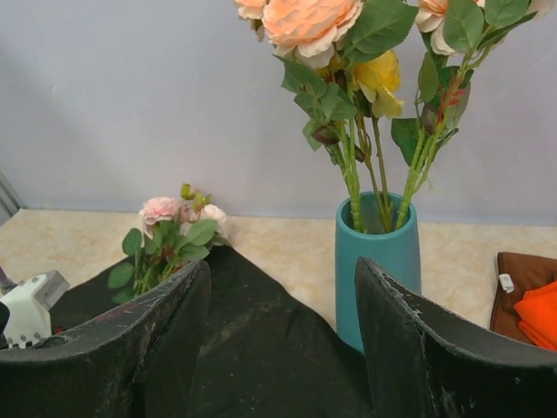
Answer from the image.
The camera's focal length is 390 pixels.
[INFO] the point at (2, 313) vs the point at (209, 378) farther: point at (209, 378)
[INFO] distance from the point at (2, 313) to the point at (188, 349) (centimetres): 29.6
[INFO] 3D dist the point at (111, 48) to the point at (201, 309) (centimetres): 61.6
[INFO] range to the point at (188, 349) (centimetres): 11.6
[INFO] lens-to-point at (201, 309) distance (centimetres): 13.4
